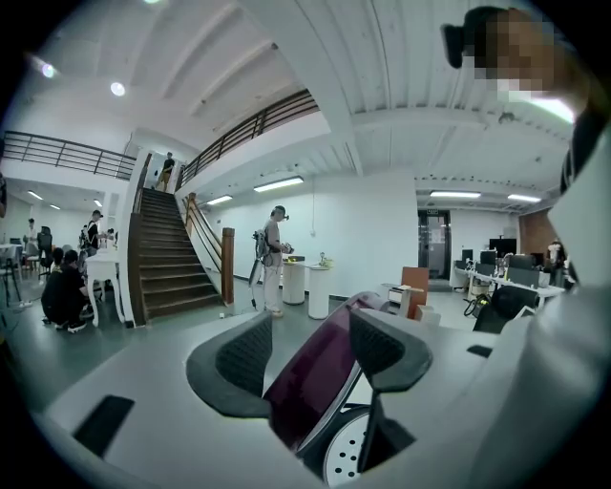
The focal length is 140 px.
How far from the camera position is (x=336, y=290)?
2.67 meters

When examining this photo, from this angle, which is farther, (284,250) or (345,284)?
(345,284)

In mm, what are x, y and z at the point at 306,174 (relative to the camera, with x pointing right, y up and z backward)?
(-37, 1468, -2914)

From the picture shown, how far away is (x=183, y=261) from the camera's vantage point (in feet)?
7.36

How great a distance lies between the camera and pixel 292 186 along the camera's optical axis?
3166 mm

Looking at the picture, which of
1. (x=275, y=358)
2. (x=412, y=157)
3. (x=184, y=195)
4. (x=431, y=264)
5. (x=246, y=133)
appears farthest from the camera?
(x=431, y=264)

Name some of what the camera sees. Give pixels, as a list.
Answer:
- lid (320, 377)

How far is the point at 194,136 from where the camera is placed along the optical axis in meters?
4.14

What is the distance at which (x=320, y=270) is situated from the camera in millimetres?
1874

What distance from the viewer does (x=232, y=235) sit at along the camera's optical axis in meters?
2.21

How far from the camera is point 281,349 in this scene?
122.8 cm

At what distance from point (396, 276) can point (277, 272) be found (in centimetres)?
198.0

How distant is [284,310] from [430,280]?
15.085ft

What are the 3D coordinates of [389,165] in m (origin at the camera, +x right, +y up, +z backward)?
(1.515, 1.436, -2.287)

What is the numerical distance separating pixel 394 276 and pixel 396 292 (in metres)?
0.48

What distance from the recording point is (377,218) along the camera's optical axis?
2389mm

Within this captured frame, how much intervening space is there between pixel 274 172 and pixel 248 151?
82.9 cm

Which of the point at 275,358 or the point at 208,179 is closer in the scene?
the point at 275,358
